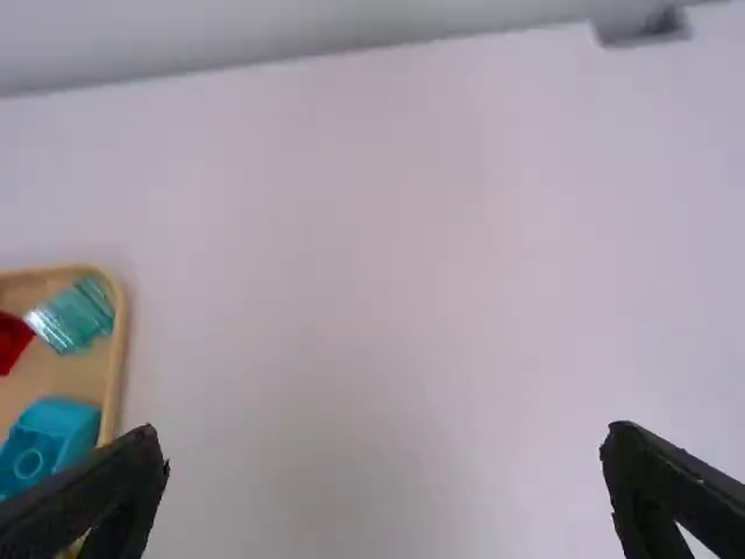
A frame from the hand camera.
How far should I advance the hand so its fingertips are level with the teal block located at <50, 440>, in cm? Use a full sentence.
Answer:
Only counting the approach direction, the teal block located at <50, 440> is forward of the fingertip plane by 9.1 centimeters.
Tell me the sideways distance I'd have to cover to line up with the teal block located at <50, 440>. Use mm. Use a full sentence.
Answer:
The lateral offset of the teal block located at <50, 440> from the gripper fingertips is 160 millimeters to the left.
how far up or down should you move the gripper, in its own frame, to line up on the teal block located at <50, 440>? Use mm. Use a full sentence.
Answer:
In the gripper's frame, the vertical correction needed to align with the teal block located at <50, 440> is 91 millimeters down.
